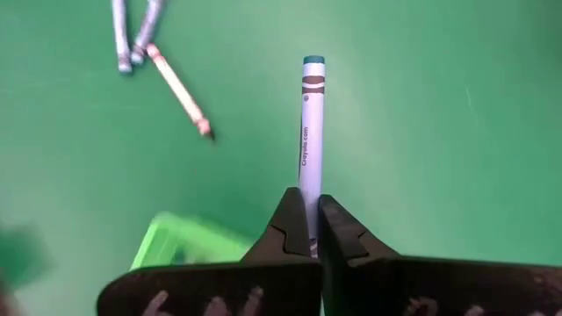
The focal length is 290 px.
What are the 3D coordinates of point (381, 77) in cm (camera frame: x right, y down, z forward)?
(8.2, -6.8, 23.6)

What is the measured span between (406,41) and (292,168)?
0.142 m

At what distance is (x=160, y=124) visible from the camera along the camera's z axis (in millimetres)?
233

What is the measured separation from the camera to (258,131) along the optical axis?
0.770 ft

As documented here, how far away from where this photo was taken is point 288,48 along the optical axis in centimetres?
23.5

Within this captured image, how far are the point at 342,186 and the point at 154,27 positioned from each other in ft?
0.658

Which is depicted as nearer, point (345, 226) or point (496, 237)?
point (345, 226)

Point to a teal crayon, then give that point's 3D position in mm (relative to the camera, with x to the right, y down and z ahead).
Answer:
(309,141), at (9, -6, 98)

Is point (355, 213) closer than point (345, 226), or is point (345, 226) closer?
point (345, 226)

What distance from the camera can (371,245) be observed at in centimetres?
6.9

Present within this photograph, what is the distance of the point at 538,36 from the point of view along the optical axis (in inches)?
9.31

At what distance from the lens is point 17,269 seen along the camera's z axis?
232 millimetres

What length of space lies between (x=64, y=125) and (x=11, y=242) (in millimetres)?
105

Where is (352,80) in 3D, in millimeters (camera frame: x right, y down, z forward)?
(58, -65, 236)

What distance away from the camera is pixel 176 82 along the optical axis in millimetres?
229

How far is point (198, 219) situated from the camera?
0.233 m
